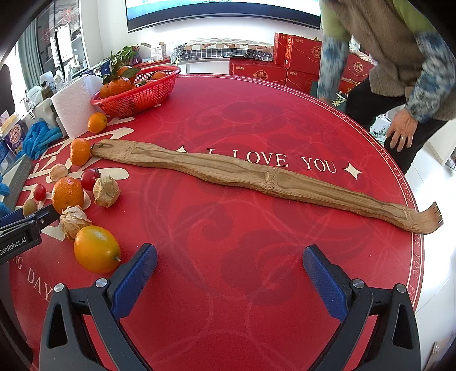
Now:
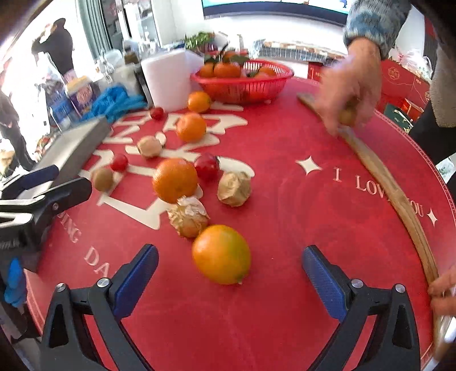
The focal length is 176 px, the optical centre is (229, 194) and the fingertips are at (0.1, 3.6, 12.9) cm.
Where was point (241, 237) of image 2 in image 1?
[107, 231]
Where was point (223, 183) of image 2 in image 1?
[94, 189]
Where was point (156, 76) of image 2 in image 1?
[62, 107]
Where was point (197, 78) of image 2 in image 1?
[95, 101]
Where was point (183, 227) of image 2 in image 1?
[68, 231]
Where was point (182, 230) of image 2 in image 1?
[69, 234]
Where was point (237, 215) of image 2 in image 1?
[111, 214]
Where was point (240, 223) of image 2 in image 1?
[112, 219]
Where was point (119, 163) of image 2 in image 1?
[39, 192]
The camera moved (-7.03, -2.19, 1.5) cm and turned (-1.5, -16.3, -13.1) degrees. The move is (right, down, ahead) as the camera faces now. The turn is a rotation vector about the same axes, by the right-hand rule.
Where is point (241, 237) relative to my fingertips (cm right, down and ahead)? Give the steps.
In image 1: (107, 231)
Lens distortion: too large to triangulate
Depth by eye ~ 10.3 cm
Right of the camera = (x - centre x) * depth / focal length = (241 - 229) * 10.3 / 176 = 0.7 cm
Down from the camera = (y - centre y) * depth / focal length = (237 - 194) * 10.3 / 176 = 2.5 cm
Offset = (right, down, depth) - fingertips = (0.7, 2.5, 10.3) - (0.1, 3.6, 12.9) = (0.6, -1.1, -2.6) cm
Between the fingers? maybe
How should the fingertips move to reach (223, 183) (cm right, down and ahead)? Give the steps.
In image 1: (94, 189)
Lens distortion: too large to triangulate
Depth by eye ~ 13.1 cm
Right of the camera = (x - centre x) * depth / focal length = (223 - 229) * 13.1 / 176 = -0.4 cm
Down from the camera = (y - centre y) * depth / focal length = (183 - 194) * 13.1 / 176 = -0.8 cm
Offset = (right, down, depth) - fingertips = (-0.4, -0.8, 13.1) - (0.1, 3.6, 12.9) = (-0.5, -4.4, 0.2) cm
Between the fingers? no
